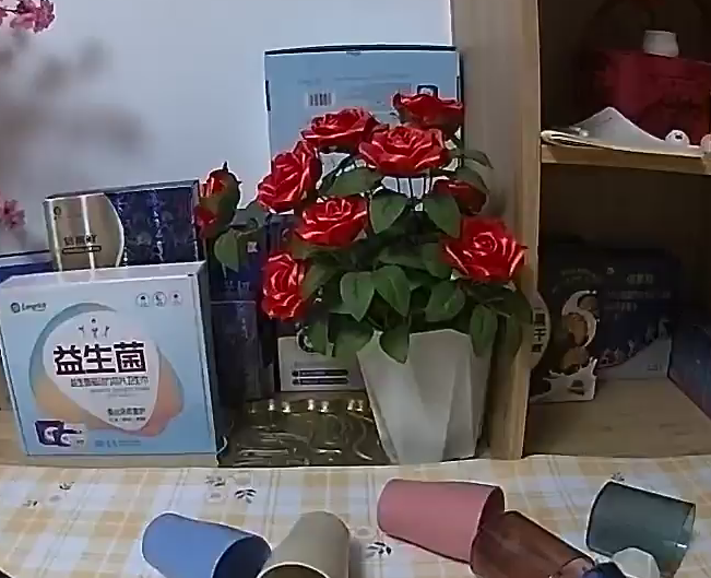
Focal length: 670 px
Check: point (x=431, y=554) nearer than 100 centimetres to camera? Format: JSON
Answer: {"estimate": true}
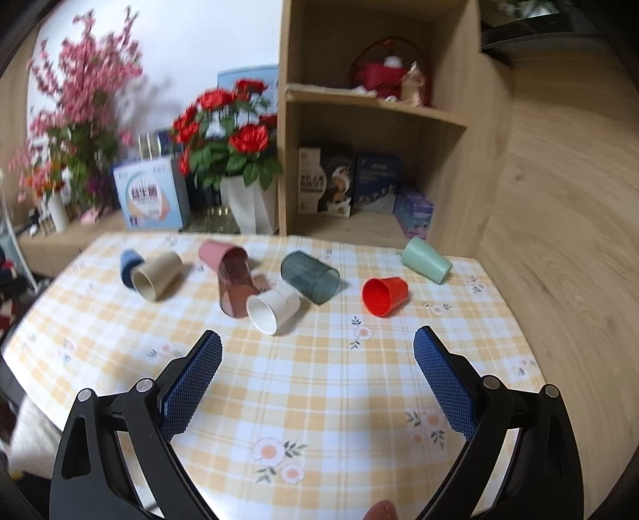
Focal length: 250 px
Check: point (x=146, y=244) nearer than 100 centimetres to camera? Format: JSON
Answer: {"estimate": true}
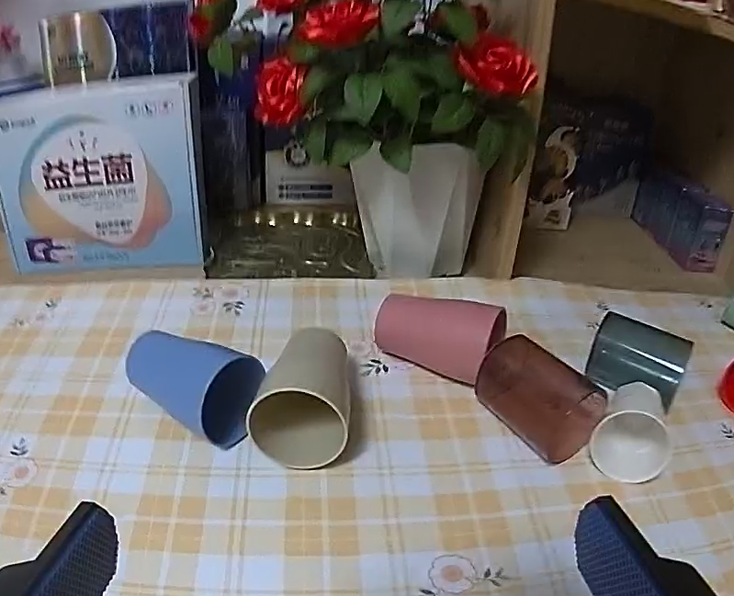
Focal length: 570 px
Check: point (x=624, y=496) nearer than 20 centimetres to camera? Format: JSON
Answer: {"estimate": false}
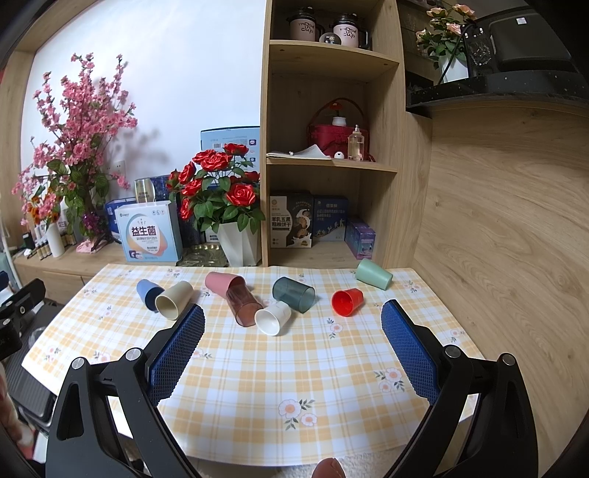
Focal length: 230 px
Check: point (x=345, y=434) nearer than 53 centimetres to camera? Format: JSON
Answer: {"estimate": true}
